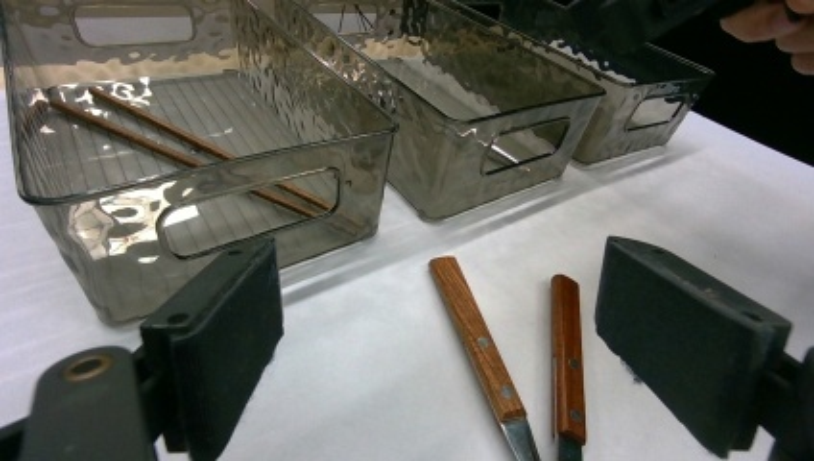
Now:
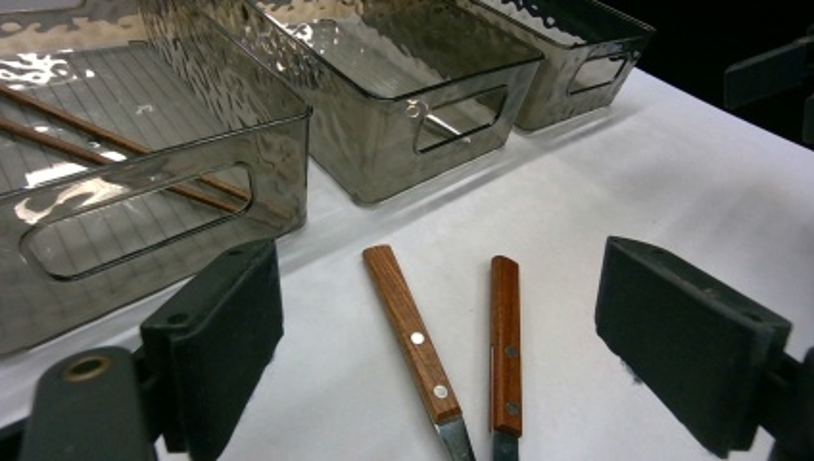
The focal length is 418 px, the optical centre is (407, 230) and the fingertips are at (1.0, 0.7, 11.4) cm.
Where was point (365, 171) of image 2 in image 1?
[434, 190]
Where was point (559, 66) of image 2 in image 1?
[618, 103]
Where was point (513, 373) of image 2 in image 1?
[576, 383]
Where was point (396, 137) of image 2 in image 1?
[466, 158]
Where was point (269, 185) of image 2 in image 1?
[347, 194]
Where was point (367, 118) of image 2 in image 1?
[441, 139]
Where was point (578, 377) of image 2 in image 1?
[641, 397]
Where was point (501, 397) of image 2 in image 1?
[564, 405]
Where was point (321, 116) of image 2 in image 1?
[395, 137]
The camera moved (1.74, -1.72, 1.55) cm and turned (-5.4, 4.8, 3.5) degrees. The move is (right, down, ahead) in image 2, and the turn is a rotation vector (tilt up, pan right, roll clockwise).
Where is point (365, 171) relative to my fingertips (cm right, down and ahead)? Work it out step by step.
In image 1: (434, 190)
Lens distortion: small
Without the rotation = (434, 190) rotated by (5.4, -4.8, -3.5) degrees = (395, 149)
Parallax in x = 395 - 365 = 30 px
Pixels from centre = 395 - 407 = -12 px
Depth = (focal length · move right - pixels from centre · move ahead) / parallax = (418 · 1.74 - (-12) · 1.55) / 30 = (727.32 - (-18.6)) / 30 = 745.92 / 30 = 24.9 cm
Right of the camera = (x - centre x) · depth / focal length = (365 - 407) · 24.9 / 418 = -2.5 cm
Down from the camera = (y - centre y) · depth / focal length = (171 - 230) · 24.9 / 418 = -3.5 cm
Offset = (right, down, depth) - fingertips = (-2.5, -3.5, 24.9) - (1.0, 0.7, 11.4) = (-3.5, -4.2, 13.5) cm
Would closing now pinch that exact spot? no
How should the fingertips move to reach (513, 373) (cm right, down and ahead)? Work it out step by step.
In image 1: (576, 383)
Lens distortion: small
Without the rotation = (576, 383) rotated by (5.4, -4.8, -3.5) degrees = (540, 327)
Parallax in y = 327 - 373 = -46 px
Pixels from centre = 327 - 230 = 97 px
Depth = (focal length · move down - pixels from centre · move ahead) / parallax = (418 · (-1.72) - 97 · 1.55) / (-46) = (-718.96 - 150.35) / (-46) = -869.31 / (-46) = 18.9 cm
Right of the camera = (x - centre x) · depth / focal length = (513 - 407) · 18.9 / 418 = 4.8 cm
Down from the camera = (y - centre y) · depth / focal length = (373 - 230) · 18.9 / 418 = 6.5 cm
Offset = (right, down, depth) - fingertips = (4.8, 6.5, 18.9) - (1.0, 0.7, 11.4) = (3.8, 5.8, 7.5) cm
Would closing now pinch that exact spot? no
